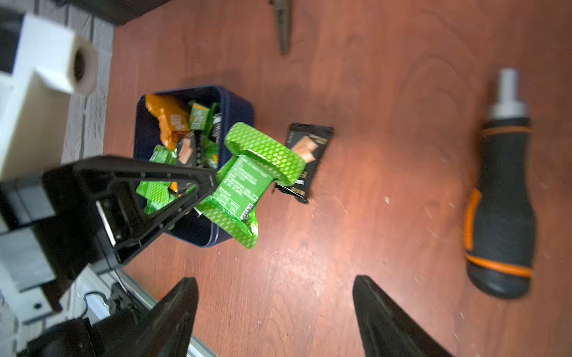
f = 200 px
[request] If the camera pans right, will the black-and-orange screwdriver at (501, 201) drift toward the middle of the frame?
[reply] Yes
[request] After a horizontal flip of this frame, like a selfie preview, where would the black-and-orange screwdriver at (501, 201) appear: right or left?
[reply] Left
[request] A caption banner slides in from one edge of the photo. From which edge, top or bottom, must it come to cover the black-and-orange screwdriver at (501, 201) before the black cookie packet at (309, 145)?
[reply] Bottom
